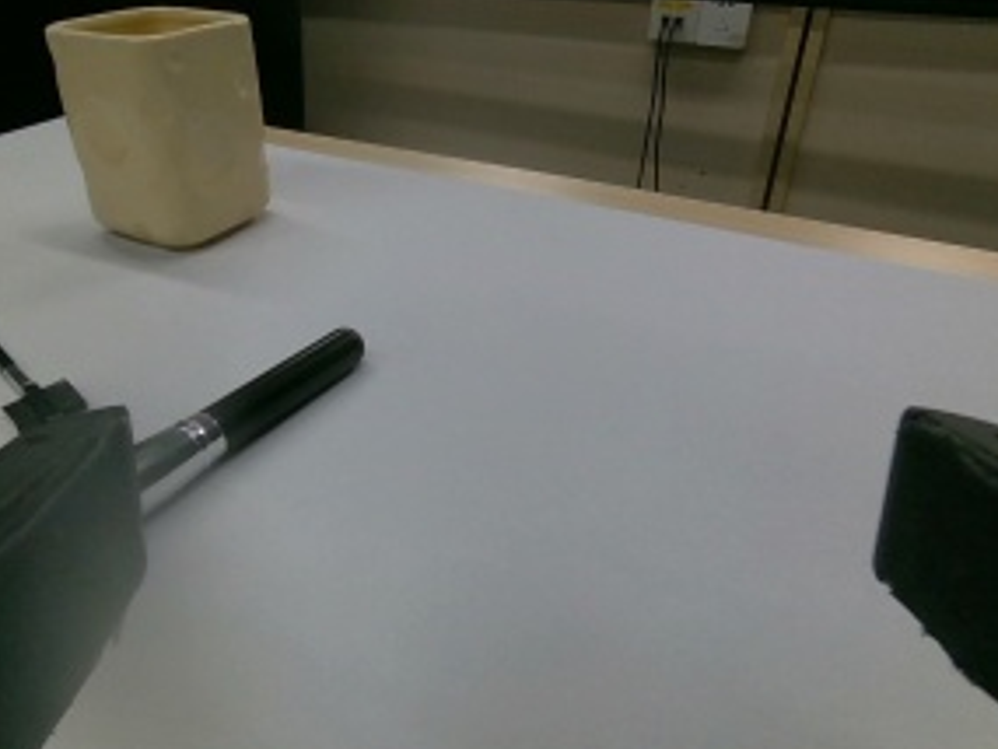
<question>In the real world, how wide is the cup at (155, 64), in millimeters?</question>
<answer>97 millimeters</answer>
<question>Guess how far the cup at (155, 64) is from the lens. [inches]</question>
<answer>13.9 inches</answer>
